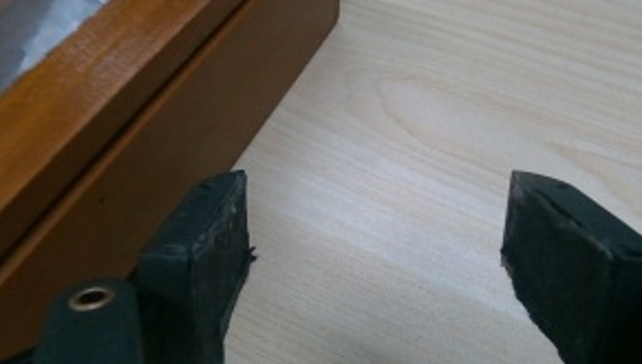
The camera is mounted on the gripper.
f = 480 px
What's farther from the viewpoint: the point at (541, 100) or the box at (89, 161)? point at (541, 100)
Say whether the point at (488, 321) is located less than 9.9 cm from the camera that shot this. True or false? false
What is the true 3D distance from the point at (497, 95) to the box at (89, 161)? (in centimeters) A rough figure will do. 15
the point at (246, 69) or the point at (497, 95) nearer to camera point at (246, 69)
Of the two, the point at (607, 95) and the point at (55, 210), which one is farther back? point at (607, 95)
How far is it from the point at (541, 100) over to the point at (246, 69)? (in centimeters) A rough figure will do. 12
camera to the point at (627, 287) distance pls
(in centimeters) A rough figure will do. 7
